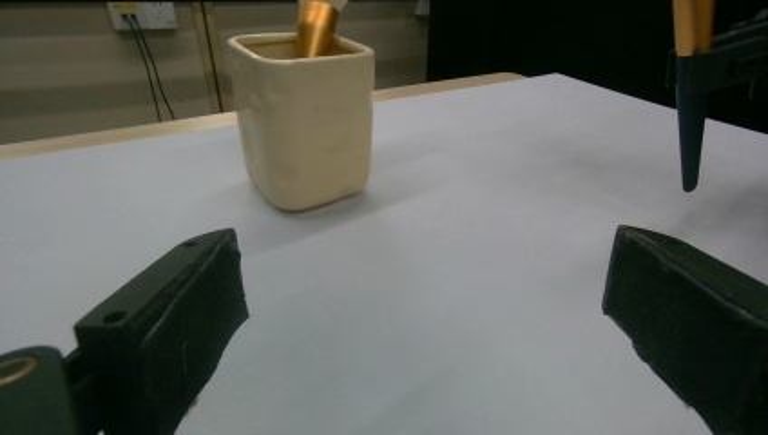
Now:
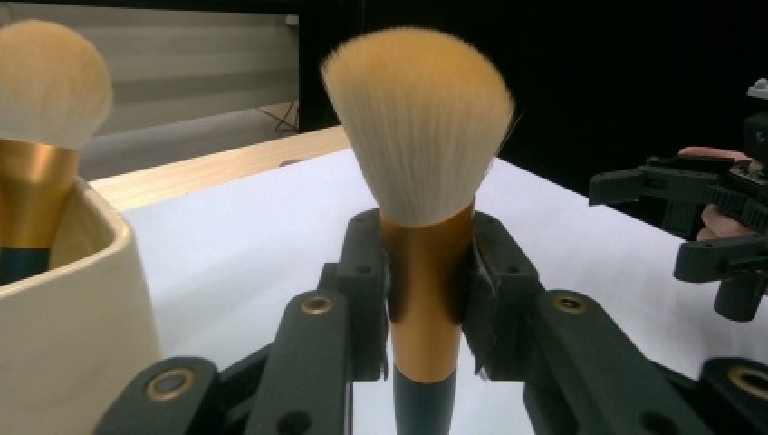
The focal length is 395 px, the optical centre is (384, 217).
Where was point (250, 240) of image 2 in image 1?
[412, 129]
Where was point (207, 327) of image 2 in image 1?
[388, 167]
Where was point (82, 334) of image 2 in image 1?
[345, 106]
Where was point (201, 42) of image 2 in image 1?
[344, 34]
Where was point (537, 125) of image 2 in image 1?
hidden
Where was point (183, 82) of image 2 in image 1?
hidden
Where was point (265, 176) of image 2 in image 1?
[417, 98]
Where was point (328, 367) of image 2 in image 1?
on the gripper
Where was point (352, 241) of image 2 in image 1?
on the gripper
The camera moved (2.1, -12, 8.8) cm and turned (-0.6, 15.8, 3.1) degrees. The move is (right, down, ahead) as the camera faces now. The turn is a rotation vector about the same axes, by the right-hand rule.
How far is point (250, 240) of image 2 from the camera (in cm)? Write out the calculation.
Match in image 1: (412, 129)
Lens distortion: small
Without the rotation = (412, 129) rotated by (0.6, -15.8, -3.1) degrees = (297, 124)
Shift in y = 124 − 240 = -116 px
Pixels from centre = 124 − 217 = -93 px
Depth = (focal length × move down − pixels from centre × move ahead) ÷ shift = (395 × (-12) − (-93) × 8.8) ÷ (-116) = (-4740 − (-818.4)) ÷ (-116) = -3921.6 ÷ (-116) = 33.8 cm
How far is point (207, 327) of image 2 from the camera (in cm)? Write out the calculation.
Match in image 1: (388, 167)
Lens distortion: small
Without the rotation = (388, 167) rotated by (0.6, -15.8, -3.1) degrees = (274, 164)
Shift in y = 164 − 327 = -163 px
Pixels from centre = 164 − 217 = -53 px
Depth = (focal length × move down − pixels from centre × move ahead) ÷ shift = (395 × (-12) − (-53) × 8.8) ÷ (-163) = (-4740 − (-466.4)) ÷ (-163) = -4273.6 ÷ (-163) = 26.2 cm
